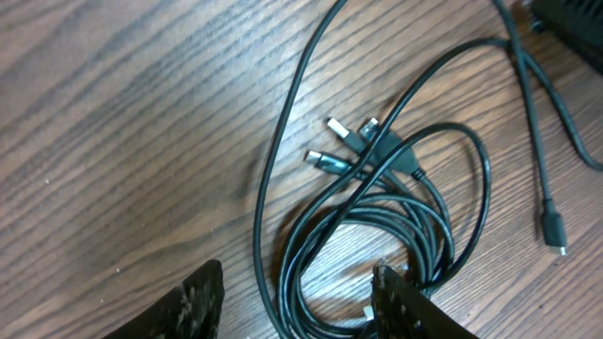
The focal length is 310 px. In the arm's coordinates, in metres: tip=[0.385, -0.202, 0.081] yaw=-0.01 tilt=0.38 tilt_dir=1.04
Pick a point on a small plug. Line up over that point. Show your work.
Small plug: pixel (551, 220)
Where the gripper would land: (271, 209)
Gap right in the image ≈ 0.201 m
Gap up in the image ≈ -0.016 m
Image right, in the arm's axes = (cos(yaw), sin(yaw)) = (cos(-0.01), sin(-0.01)) = (1.000, -0.010)
Image up, in the arm's axes = (-sin(yaw), cos(yaw)) = (0.010, 1.000)
Move = gap right · image right + gap up · image up = 0.201 · (1.000, -0.010) + (-0.016) · (0.010, 1.000) = (0.201, -0.018) m
Goal = tip + move = (0.385, -0.202) + (0.201, -0.018) = (0.586, -0.220) m
Distance to move = √(0.201² + (-0.018)²) = 0.202 m
Lined up already (within 0.02 m)? 0.202 ≥ 0.02, so no
